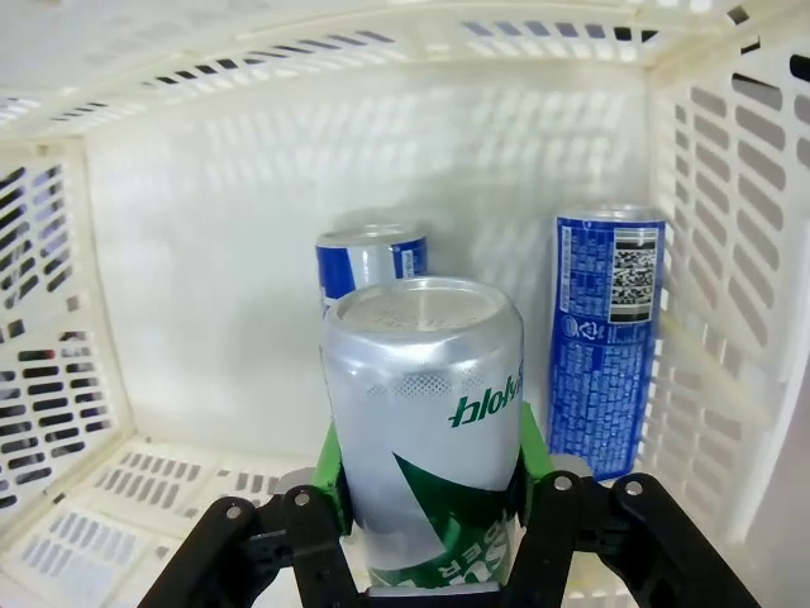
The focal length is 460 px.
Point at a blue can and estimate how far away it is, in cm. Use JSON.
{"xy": [370, 253], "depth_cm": 18.9}
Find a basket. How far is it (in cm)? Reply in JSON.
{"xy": [184, 139], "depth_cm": 24.0}
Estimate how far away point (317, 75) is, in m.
0.21
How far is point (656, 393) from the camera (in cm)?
20.6
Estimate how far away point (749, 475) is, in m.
0.11
